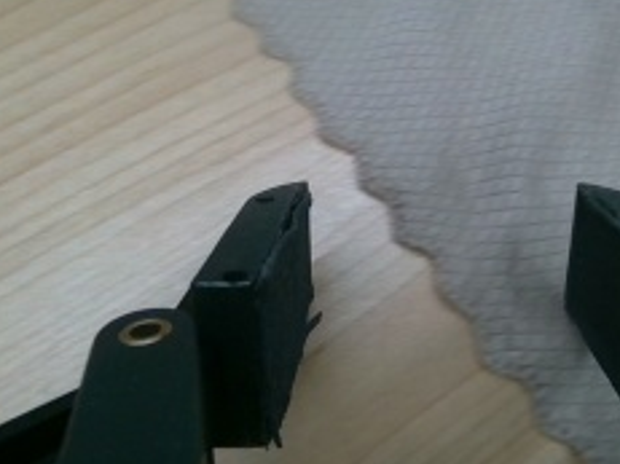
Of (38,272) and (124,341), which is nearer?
(124,341)

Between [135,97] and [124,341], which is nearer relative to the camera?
[124,341]

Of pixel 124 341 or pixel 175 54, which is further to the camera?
pixel 175 54

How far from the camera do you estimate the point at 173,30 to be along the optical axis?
13.9 cm

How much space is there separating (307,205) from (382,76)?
0.050 m

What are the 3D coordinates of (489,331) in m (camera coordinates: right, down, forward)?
(0.032, 0.018, 0.103)

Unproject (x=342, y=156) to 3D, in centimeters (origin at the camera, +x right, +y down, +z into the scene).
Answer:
(0.7, -1.6, 12.0)

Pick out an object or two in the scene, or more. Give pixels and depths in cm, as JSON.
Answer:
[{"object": "fabric", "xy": [436, 272], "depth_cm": 10.8}]

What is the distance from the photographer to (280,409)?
0.078 m

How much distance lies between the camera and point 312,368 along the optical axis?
104mm

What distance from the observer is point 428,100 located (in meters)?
0.124

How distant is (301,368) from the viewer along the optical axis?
104 millimetres

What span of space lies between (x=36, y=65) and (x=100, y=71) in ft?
0.049

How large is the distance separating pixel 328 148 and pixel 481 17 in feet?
0.170

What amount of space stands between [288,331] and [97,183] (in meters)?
0.063

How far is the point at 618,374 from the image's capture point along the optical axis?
7.5 centimetres

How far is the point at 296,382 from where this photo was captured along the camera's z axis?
0.338ft

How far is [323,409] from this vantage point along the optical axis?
10.1cm
